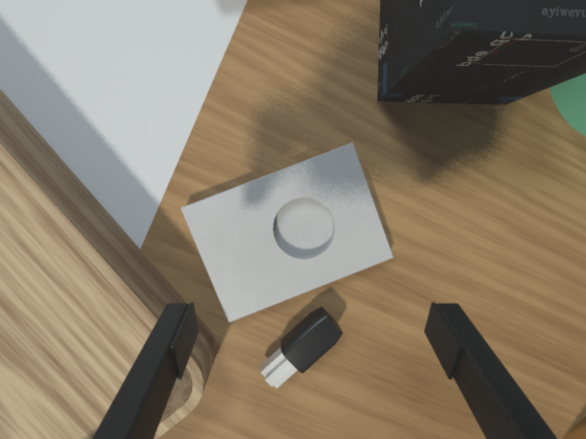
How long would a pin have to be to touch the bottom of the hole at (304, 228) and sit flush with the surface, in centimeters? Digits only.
0.5
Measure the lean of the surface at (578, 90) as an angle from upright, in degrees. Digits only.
6
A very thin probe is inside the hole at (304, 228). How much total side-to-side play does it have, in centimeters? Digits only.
3.0
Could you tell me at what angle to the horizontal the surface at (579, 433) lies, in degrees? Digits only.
85
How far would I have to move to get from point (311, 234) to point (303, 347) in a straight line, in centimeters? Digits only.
5.4
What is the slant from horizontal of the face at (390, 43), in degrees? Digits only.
90
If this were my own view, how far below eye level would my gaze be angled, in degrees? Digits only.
84
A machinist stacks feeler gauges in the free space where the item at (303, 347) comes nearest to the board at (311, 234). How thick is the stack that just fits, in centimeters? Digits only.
1.1
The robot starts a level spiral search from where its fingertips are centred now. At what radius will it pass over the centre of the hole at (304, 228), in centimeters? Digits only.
2.2
